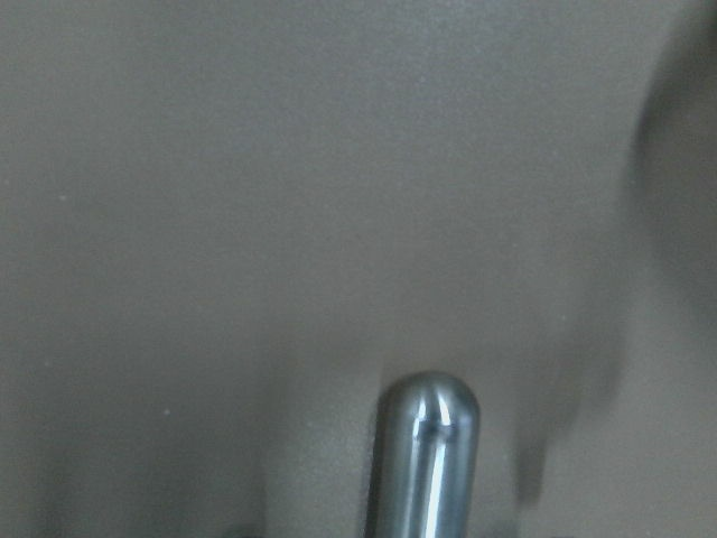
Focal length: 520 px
- What depth would a depth sensor at the camera report for the spot at <461, 451>? (in centimeters)
- around 13 centimeters
- i need the depth for the spot at <78, 267>
(in centimeters)
- around 14 centimeters
- Please report the distance between the lens and the spot at <670, 345>. (in centimeters)
- around 15 centimeters
- How far back from the lens is the spot at <225, 304>? (in centimeters)
- around 14 centimeters
- What distance separates the spot at <617, 173> from the camera? (in centimeters)
- around 14 centimeters
- So how far away from us is the spot at <194, 448> in this picture? (in centimeters)
- around 15 centimeters
- Please tell me the depth of the spot at <231, 315> as seen from the camera. (in centimeters)
- around 14 centimeters
